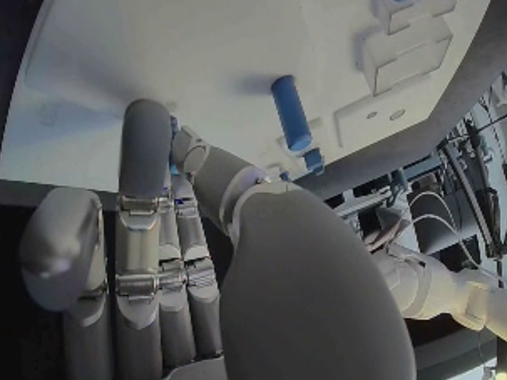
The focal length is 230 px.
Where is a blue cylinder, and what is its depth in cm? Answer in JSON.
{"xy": [285, 92], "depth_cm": 12.9}
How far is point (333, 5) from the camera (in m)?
0.095
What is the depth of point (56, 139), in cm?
12.1
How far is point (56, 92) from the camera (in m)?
0.092
